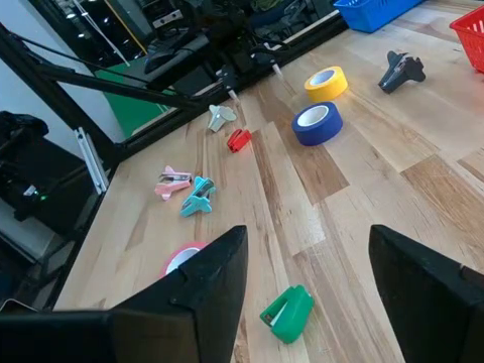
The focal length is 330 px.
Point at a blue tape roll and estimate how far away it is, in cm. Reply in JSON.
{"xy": [318, 122], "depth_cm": 39.7}
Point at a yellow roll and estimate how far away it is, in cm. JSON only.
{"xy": [327, 84], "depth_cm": 47.1}
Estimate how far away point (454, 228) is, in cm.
23.5
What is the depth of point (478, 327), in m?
0.06
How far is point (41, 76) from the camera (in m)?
0.61
